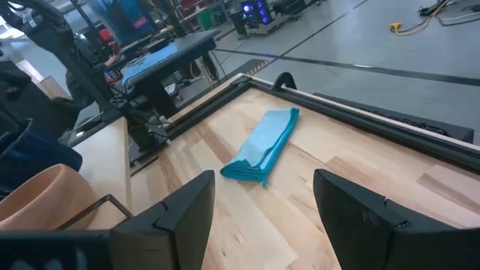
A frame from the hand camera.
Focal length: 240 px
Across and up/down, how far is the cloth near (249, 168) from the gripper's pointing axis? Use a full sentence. In the end effector's frame, pointing the fingers straight at the cloth near (249, 168) calls for a shift of 5 mm to the right and 155 mm down.
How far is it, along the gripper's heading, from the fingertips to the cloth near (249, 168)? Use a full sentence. Moving straight along its axis, the tool tip reaches the level of the cloth near (249, 168) after 301 mm.
